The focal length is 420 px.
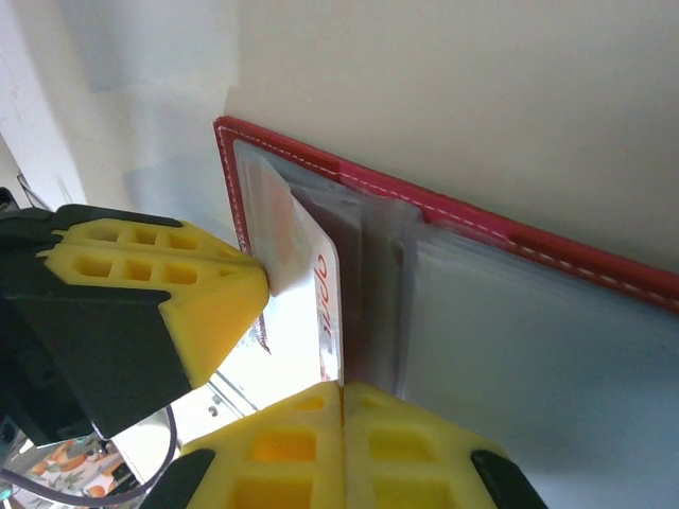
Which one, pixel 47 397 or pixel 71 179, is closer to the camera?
pixel 47 397

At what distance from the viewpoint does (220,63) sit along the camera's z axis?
4.67 inches

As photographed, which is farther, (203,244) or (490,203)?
(203,244)

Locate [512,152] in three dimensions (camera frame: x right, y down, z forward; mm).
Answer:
(30, -18, 71)

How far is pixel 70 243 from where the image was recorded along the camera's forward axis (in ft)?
0.42

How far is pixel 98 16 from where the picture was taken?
0.16 metres

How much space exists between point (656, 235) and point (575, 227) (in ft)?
0.04

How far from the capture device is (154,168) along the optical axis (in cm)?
19.3

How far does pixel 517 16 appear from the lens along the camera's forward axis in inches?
2.41

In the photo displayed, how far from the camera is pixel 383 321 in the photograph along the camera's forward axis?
0.367 feet

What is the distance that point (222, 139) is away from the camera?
0.13 meters

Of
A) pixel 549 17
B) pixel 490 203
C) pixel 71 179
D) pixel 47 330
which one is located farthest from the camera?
pixel 71 179

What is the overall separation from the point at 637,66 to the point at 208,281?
0.12 m

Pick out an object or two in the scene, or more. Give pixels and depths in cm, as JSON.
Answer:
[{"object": "open card holder", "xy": [477, 227], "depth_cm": 8.1}]

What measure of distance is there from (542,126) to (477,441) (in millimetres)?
51

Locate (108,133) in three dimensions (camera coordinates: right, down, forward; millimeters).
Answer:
(-119, -63, 216)

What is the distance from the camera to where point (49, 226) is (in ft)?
0.43

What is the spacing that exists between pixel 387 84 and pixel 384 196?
0.077 feet
